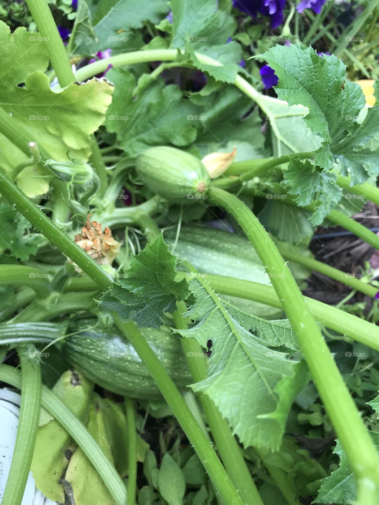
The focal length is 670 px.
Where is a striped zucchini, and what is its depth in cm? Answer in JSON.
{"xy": [125, 360], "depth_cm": 78.4}
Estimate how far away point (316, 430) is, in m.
0.852
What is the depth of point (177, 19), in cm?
83.8
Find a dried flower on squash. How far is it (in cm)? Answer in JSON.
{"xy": [97, 243], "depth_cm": 73.7}
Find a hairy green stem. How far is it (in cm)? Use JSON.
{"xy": [174, 57], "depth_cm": 82.7}
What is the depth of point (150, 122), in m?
0.850
